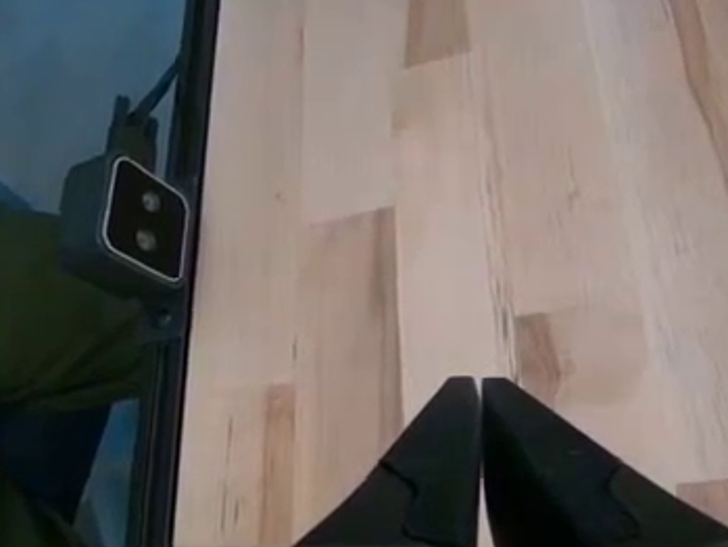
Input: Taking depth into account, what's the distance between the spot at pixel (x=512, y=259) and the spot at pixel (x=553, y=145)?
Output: ~0.051 m
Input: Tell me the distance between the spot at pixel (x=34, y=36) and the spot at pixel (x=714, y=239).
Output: ~2.083 m
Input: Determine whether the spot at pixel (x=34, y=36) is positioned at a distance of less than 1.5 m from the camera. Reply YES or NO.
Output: NO
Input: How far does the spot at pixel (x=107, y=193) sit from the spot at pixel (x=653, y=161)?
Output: ~0.206 m
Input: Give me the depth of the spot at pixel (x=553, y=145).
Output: ~0.261 m
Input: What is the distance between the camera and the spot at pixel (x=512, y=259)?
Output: ~0.249 m
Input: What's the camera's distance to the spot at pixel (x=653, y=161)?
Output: ~0.243 m
